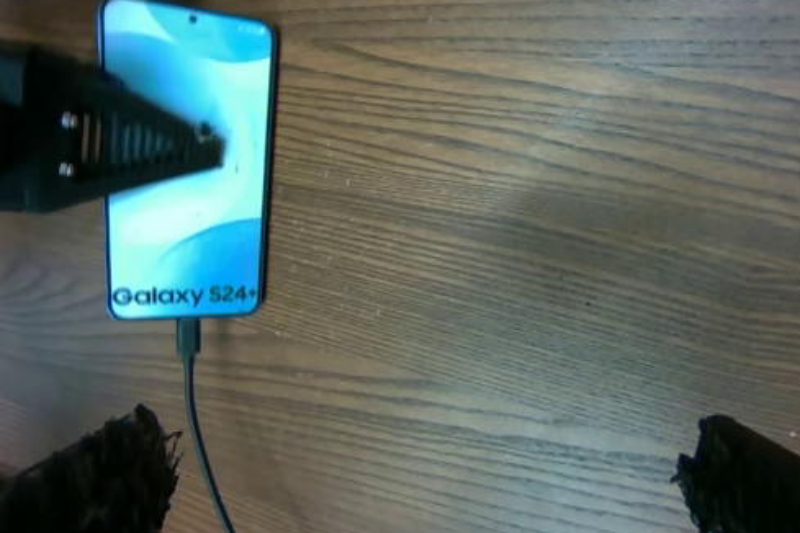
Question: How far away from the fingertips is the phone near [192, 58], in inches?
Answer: ~9.5 inches

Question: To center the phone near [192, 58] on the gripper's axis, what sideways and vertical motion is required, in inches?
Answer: left: 4.8 inches, up: 1.9 inches

